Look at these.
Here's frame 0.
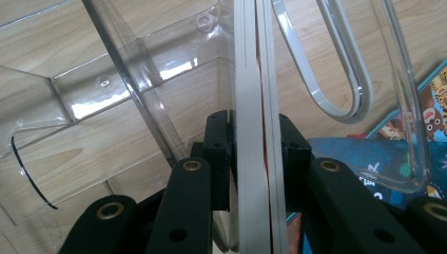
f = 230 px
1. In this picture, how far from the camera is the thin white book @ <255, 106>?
7.6cm
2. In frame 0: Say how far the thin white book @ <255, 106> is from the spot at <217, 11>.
16.4cm
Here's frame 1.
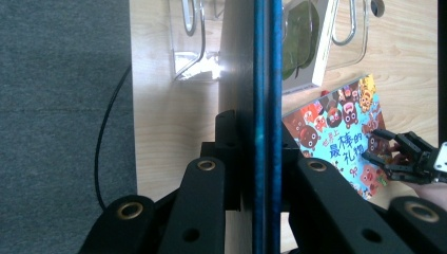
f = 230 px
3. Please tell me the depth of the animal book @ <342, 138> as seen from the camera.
47.0cm
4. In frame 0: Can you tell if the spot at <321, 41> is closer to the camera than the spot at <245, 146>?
no
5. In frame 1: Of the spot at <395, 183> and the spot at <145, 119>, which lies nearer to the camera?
the spot at <145, 119>
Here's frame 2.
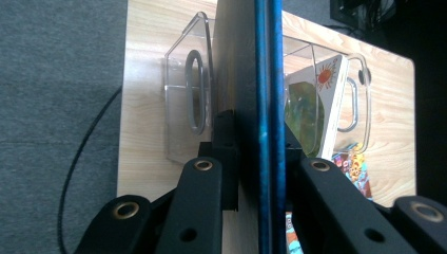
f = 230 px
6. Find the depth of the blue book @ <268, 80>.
7.1cm
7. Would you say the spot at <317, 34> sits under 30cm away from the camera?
no
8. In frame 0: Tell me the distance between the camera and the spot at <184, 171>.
7.3cm
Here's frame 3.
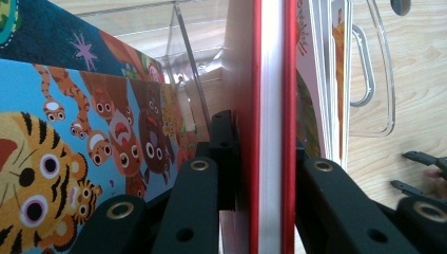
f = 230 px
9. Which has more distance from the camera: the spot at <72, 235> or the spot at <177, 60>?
the spot at <177, 60>
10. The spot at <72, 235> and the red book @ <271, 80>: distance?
9.0cm
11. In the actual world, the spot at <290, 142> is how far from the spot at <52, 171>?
8.3cm
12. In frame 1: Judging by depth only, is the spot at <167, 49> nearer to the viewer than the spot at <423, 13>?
yes
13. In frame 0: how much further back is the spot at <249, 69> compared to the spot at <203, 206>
2.1cm
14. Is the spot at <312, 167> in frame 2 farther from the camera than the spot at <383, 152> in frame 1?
no
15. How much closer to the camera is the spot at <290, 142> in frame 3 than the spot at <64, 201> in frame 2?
73.7cm
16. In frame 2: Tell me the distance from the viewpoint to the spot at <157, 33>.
32.2cm
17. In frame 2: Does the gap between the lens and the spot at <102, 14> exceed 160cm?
no
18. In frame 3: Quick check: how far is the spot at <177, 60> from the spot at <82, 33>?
16.0cm
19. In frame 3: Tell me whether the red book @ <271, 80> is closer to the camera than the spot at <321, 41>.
yes
